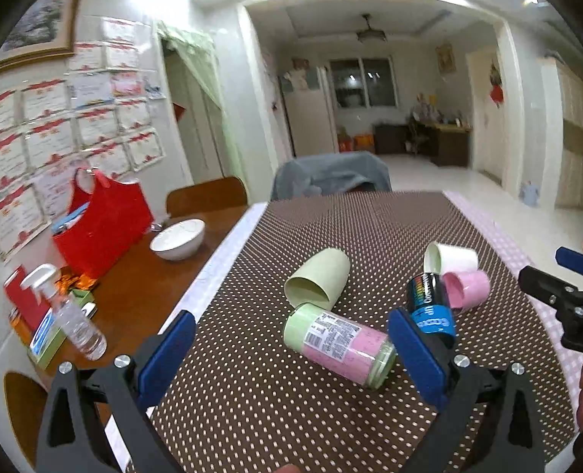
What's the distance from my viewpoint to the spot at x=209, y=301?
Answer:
0.410 m
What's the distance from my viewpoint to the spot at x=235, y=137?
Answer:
2.153 m
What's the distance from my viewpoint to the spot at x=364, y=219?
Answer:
0.579 m
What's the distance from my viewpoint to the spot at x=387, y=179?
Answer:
0.900 m
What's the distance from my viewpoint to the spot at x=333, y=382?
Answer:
0.240 m
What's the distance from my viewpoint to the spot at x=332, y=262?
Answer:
0.354 m
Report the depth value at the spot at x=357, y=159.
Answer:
0.923 m
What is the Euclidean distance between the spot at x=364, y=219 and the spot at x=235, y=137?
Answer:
1.981 m
